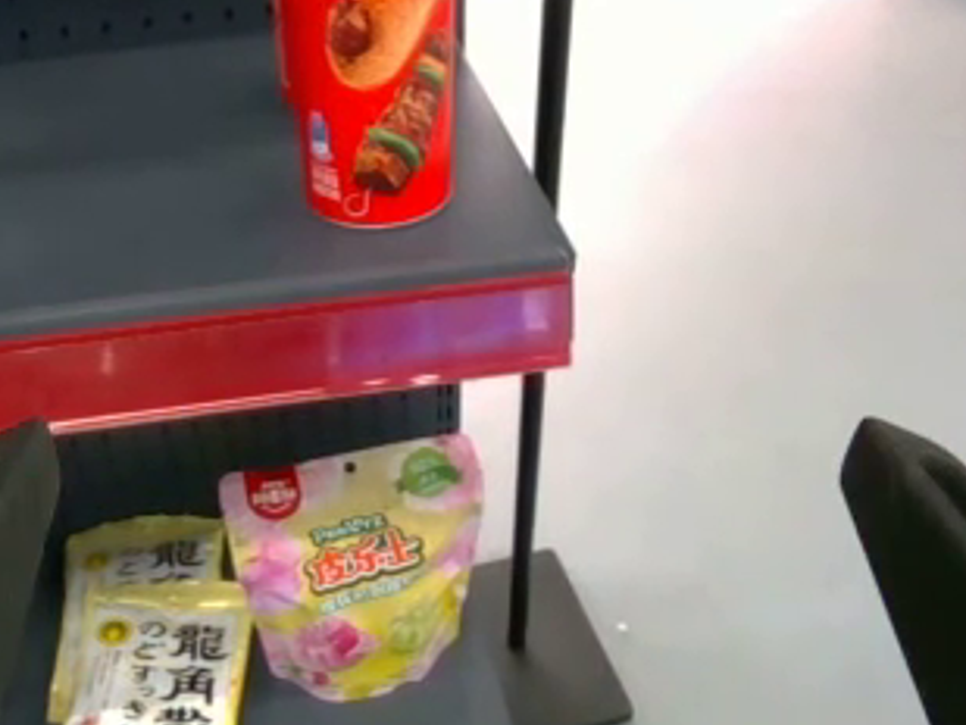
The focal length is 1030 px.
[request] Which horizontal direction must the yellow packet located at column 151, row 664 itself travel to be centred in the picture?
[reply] right
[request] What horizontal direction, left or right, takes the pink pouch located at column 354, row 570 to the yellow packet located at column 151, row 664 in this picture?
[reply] left
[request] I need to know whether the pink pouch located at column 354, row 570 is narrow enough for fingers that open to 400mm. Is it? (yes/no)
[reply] yes
